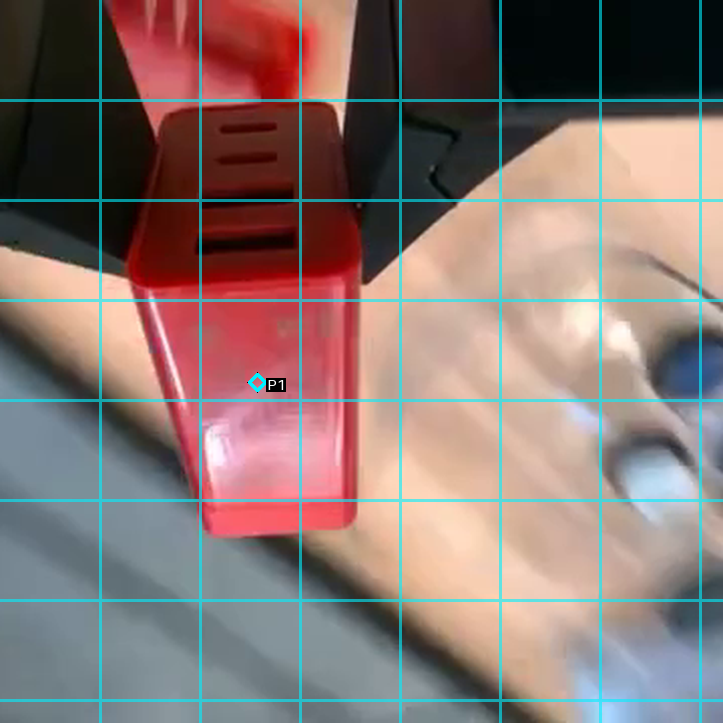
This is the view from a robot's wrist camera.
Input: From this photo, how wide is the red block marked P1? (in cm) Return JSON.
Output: {"estimate_cm": 3}
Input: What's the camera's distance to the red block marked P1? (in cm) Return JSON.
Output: {"estimate_cm": 9}
